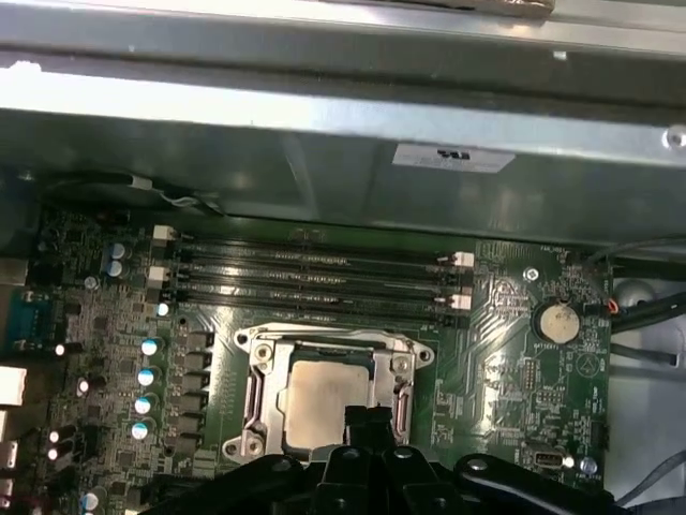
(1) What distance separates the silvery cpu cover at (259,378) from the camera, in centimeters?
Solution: 21.3
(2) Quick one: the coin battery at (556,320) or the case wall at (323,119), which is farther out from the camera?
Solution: coin battery
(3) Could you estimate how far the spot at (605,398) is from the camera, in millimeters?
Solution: 217
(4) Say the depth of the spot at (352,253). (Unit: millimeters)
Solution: 220
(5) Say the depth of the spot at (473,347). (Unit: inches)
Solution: 8.6
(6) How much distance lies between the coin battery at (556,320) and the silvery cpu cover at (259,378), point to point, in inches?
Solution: 6.0
